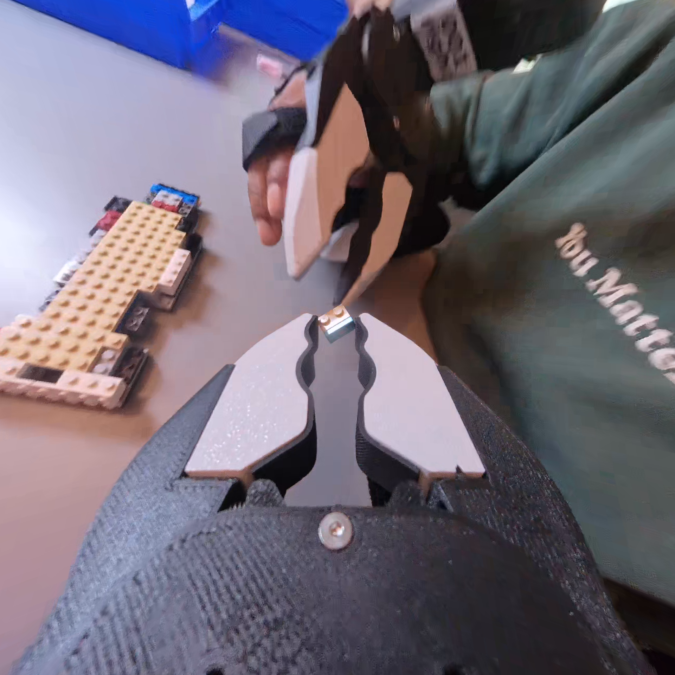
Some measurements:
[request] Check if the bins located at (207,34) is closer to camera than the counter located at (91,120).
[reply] nope
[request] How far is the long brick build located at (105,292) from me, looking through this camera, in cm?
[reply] 16.3 centimeters
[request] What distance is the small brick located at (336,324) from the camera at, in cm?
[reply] 14.0 centimeters
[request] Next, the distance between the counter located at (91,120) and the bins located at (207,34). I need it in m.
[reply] 0.227 meters
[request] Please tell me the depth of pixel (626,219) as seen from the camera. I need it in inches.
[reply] 7.3 inches
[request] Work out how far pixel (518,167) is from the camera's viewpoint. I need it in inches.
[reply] 12.2 inches
